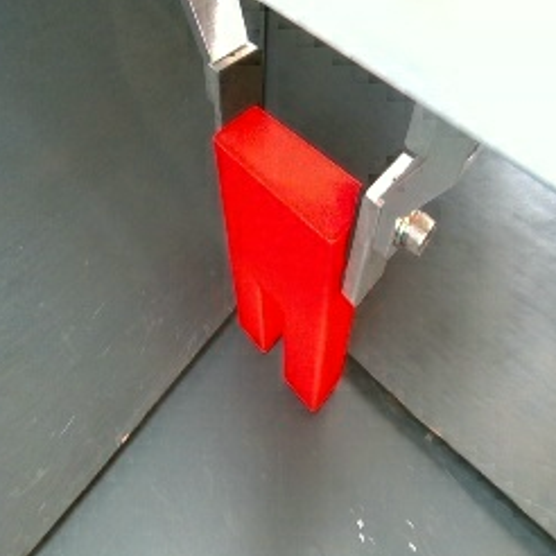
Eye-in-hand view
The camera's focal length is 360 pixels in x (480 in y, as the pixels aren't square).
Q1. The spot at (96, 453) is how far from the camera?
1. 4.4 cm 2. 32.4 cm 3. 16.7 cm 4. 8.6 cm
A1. 3

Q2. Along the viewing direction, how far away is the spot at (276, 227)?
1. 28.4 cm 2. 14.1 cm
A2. 2

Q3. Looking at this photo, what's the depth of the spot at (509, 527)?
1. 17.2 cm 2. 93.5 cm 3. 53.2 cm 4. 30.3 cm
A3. 1

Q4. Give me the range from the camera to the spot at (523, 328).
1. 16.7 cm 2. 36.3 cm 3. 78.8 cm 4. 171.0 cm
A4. 1

